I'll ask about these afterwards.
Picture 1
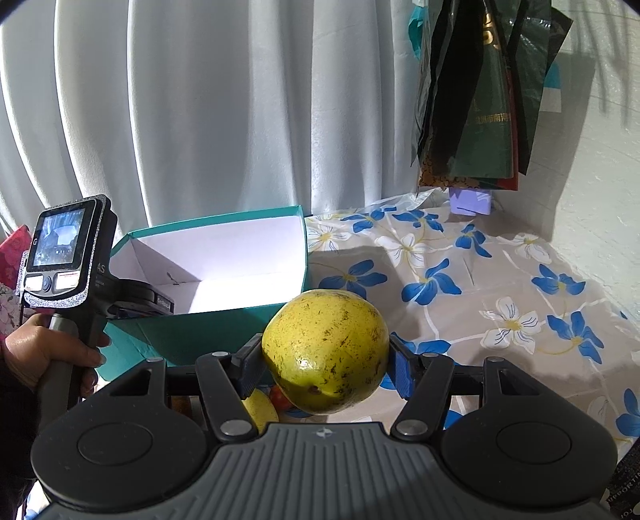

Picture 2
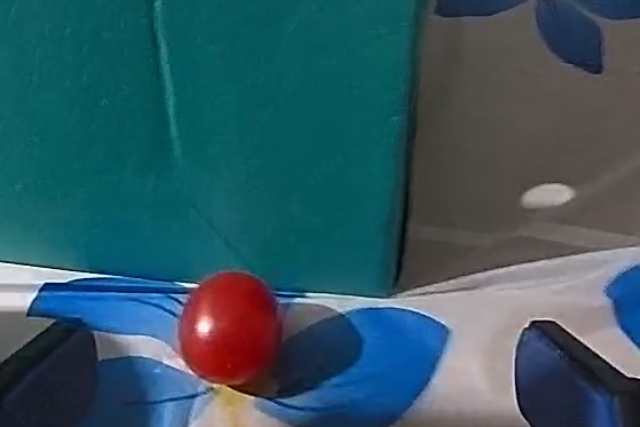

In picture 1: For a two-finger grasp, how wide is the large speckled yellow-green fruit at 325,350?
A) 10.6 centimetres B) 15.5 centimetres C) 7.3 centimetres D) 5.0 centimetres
D
